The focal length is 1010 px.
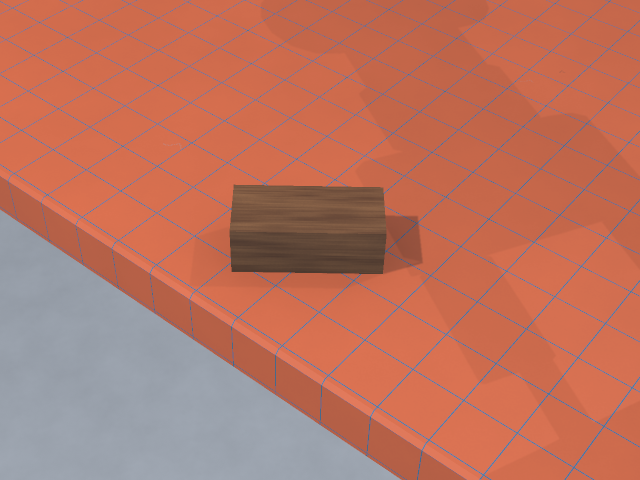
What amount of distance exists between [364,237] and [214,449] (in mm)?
886

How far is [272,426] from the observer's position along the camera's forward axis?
1.28 meters

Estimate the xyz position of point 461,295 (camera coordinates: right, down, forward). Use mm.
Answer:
(60, 24, 430)

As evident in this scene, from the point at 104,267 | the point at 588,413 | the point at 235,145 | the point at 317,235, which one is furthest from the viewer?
the point at 235,145

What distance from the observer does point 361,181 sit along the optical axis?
482 mm

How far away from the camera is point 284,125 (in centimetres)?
51.3

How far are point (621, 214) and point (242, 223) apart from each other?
17.9 centimetres

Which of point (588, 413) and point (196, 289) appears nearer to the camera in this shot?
point (588, 413)

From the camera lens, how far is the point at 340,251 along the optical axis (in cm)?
42.8

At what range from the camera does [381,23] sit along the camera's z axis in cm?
58.5

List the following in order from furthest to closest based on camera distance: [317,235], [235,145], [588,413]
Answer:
[235,145] > [317,235] > [588,413]

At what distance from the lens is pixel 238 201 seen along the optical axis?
0.43m

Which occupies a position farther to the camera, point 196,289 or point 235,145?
point 235,145

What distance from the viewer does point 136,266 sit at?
0.44 meters

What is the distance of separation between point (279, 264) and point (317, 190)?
37mm

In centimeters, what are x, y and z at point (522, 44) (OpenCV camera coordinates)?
(11.5, -11.1, 57.3)

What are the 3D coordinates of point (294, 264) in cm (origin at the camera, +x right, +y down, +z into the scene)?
(-1.1, 1.1, 43.4)

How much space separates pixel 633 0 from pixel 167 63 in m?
0.28

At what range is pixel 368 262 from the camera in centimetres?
43.3

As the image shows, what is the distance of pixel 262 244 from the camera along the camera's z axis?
425 millimetres

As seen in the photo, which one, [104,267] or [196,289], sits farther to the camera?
[104,267]

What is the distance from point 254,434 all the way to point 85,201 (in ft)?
2.79

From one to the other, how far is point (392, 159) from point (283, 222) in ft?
0.30
